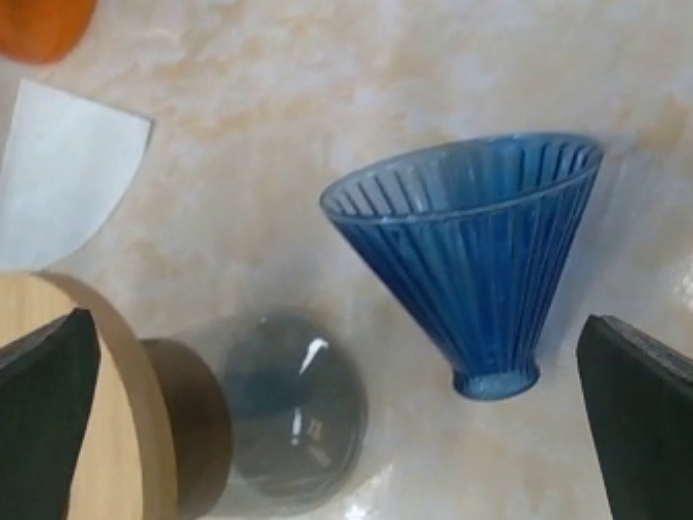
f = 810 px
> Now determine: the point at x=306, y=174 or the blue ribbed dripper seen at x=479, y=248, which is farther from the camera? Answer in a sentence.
It would be the point at x=306, y=174.
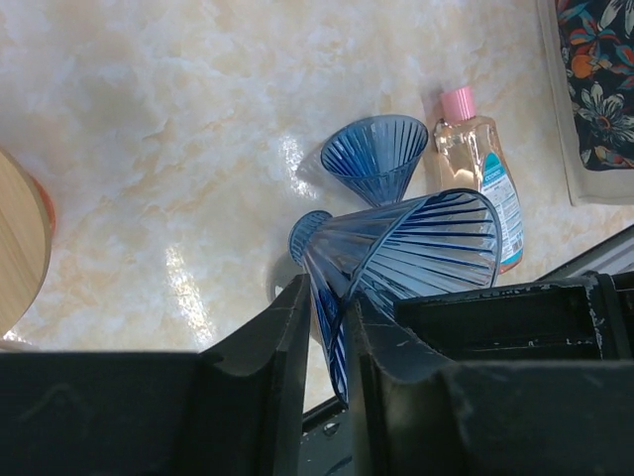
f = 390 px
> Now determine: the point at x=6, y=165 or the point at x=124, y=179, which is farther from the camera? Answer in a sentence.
It would be the point at x=124, y=179.
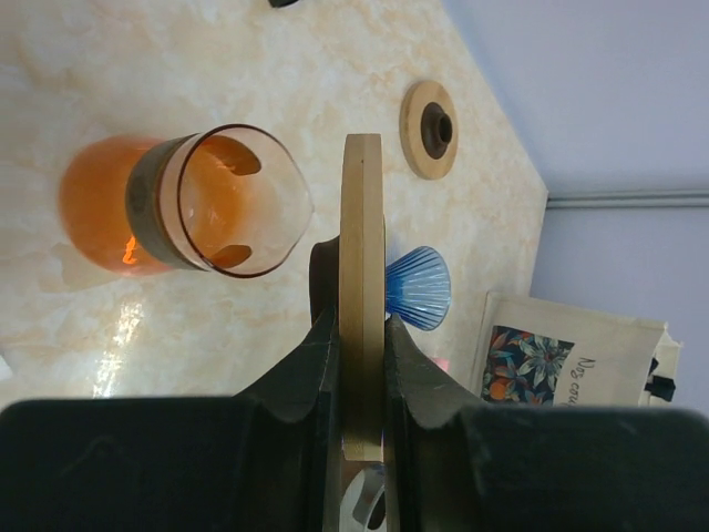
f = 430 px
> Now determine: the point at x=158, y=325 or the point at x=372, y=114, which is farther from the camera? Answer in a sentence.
It would be the point at x=372, y=114.
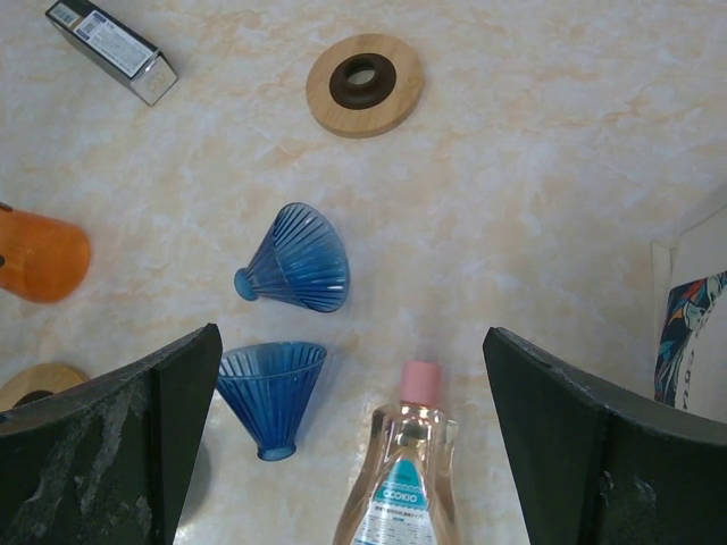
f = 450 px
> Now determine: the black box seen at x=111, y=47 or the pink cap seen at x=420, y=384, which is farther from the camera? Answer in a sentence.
It would be the black box.
